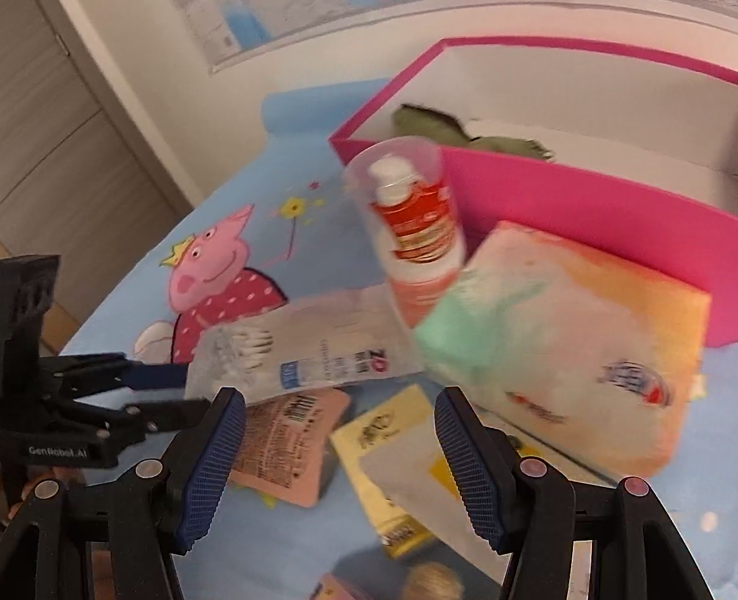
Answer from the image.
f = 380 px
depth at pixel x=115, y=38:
77.5 cm
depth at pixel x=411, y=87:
27.7 cm
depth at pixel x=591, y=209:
14.8 cm
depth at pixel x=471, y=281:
17.0 cm
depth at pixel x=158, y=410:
17.2 cm
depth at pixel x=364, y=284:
27.4 cm
